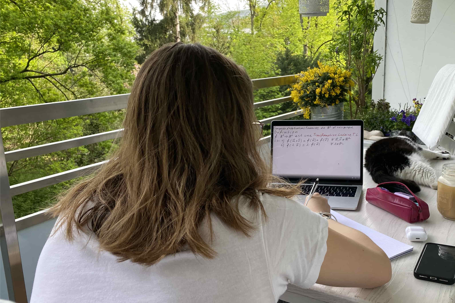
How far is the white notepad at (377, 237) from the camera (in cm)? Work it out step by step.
Endpoints: (330, 212), (412, 249)
Real span ≈ 24.0 cm
Apparent span = √((412 − 330)² + (249 − 212)²) = 90 px
Focal length ≈ 350 px
Depth = focal length × real span ÷ apparent span = 350 × 24.0 ÷ 90 = 93.3 cm
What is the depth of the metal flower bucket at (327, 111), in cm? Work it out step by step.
Endpoints: (310, 111), (343, 110)
Real span ≈ 18.9 cm
Apparent span = √((343 − 310)² + (111 − 110)²) = 33 px
Depth = focal length × real span ÷ apparent span = 350 × 18.9 ÷ 33 = 200.5 cm
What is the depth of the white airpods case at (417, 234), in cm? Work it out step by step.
Endpoints: (406, 234), (427, 234)
Real span ≈ 5.6 cm
Apparent span = 427 − 406 = 21 px
Depth = focal length × real span ÷ apparent span = 350 × 5.6 ÷ 21 = 93.3 cm
